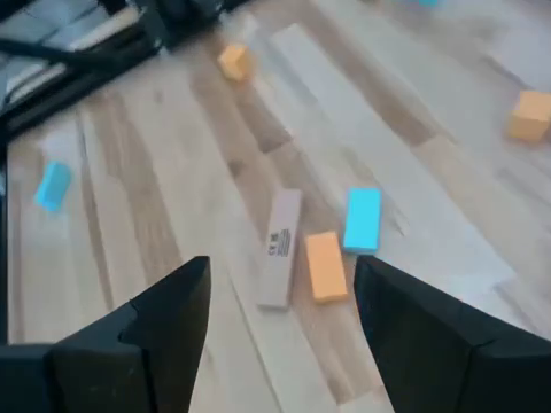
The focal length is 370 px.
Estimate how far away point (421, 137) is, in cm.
38.0
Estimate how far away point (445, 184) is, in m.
0.350
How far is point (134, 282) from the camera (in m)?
0.413
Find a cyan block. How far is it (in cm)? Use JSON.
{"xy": [365, 199], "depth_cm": 35.3}
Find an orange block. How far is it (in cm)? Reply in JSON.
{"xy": [538, 104], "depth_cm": 32.4}
